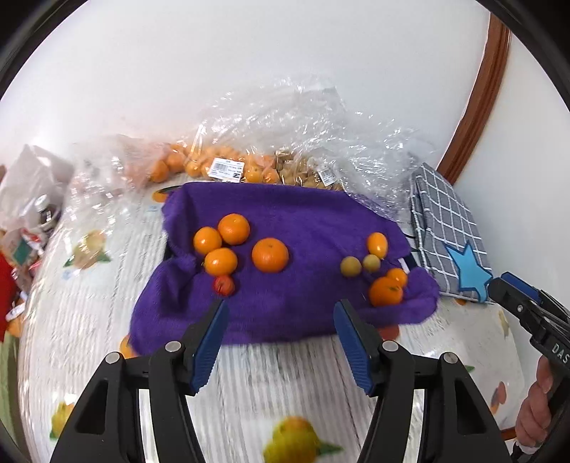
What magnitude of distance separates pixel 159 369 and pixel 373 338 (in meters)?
0.081

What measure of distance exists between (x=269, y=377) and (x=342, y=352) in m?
0.084

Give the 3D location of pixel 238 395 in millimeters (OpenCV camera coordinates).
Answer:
(-39, 139, 168)

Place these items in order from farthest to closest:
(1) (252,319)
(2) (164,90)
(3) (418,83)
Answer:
(3) (418,83)
(2) (164,90)
(1) (252,319)

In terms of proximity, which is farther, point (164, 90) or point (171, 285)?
point (164, 90)

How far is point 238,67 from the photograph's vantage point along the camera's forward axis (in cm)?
29.9

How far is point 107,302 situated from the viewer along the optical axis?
0.188 m

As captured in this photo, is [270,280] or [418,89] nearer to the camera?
[270,280]

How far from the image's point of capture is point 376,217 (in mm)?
334

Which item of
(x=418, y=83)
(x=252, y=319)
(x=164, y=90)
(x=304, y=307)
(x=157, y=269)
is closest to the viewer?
(x=157, y=269)

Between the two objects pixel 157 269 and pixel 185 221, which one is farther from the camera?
pixel 185 221

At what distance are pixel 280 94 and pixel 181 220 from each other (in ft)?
0.893

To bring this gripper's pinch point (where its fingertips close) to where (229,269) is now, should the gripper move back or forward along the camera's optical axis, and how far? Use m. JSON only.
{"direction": "forward", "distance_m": 0.100}

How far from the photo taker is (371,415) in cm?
16.7

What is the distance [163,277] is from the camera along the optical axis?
192mm

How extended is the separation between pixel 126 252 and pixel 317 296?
0.822 ft

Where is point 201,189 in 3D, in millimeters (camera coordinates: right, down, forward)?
(-113, -81, 289)

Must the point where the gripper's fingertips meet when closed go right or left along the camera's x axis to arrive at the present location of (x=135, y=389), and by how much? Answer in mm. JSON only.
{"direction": "left", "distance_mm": 57}

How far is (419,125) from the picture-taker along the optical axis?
43.4 cm

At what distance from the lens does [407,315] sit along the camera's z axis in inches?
9.14

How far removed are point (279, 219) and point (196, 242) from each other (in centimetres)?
13.0

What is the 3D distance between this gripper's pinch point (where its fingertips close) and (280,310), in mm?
105

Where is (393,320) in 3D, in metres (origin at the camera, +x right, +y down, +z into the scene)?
(0.137, 0.089, 0.231)

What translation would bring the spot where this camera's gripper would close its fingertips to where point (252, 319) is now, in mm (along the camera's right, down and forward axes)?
(-30, 40, 87)

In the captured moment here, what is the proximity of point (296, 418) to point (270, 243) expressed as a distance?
0.191 metres

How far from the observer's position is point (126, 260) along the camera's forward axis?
228mm

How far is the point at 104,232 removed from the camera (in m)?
0.242
